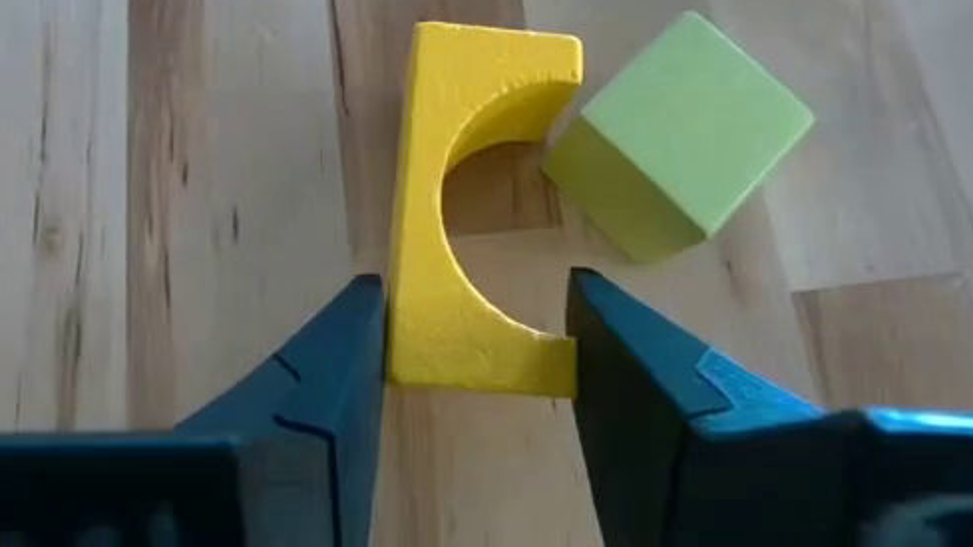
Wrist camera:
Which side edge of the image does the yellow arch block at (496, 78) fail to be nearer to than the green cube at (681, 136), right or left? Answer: right
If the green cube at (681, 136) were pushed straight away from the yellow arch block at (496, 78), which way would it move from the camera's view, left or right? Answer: right
